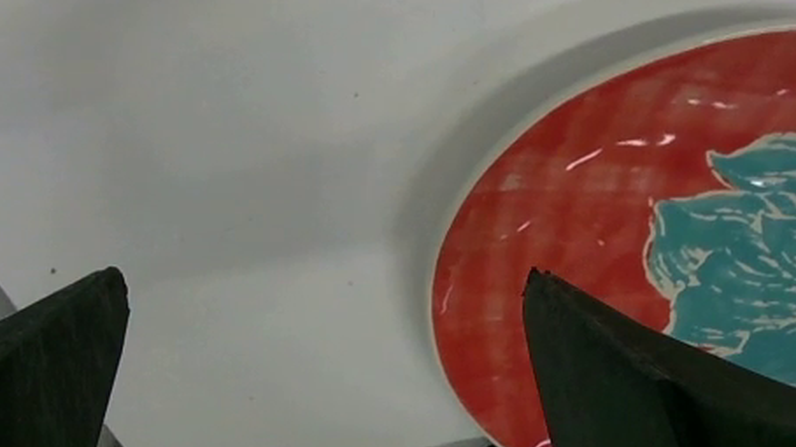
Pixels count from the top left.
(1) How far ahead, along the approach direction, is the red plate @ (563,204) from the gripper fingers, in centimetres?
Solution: ~7.2 centimetres
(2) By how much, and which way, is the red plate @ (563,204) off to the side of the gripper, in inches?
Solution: 3.2 inches right
